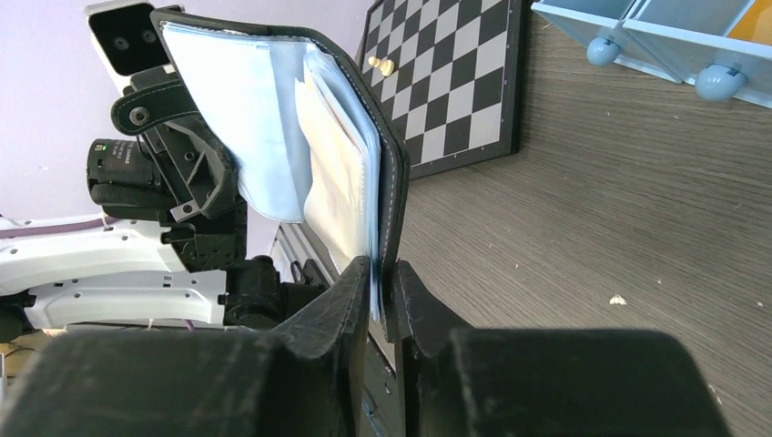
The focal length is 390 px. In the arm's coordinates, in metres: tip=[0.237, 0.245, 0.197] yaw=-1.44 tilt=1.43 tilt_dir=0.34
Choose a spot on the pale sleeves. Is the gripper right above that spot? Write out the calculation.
Pale sleeves: pixel (264, 109)
Where the gripper would land: (624, 318)
Offset right in the picture: about -0.021 m
Offset up in the picture: about 0.067 m
Picture right, in the arm's axes = (cos(yaw), sin(yaw)) = (cos(-1.44), sin(-1.44)) = (0.130, -0.991)
Picture up, in the arm's axes = (-sin(yaw), cos(yaw)) = (0.991, 0.130)
Move = offset right * picture right + offset up * picture up = -0.021 * (0.130, -0.991) + 0.067 * (0.991, 0.130) = (0.064, 0.030) m
New position = tip + move = (0.237, 0.245) + (0.064, 0.030) = (0.301, 0.275) m
Length of the move = sqrt(0.064^2 + 0.030^2) = 0.071 m
Lined up (within 0.02 m)? 0.071 >= 0.02, so no
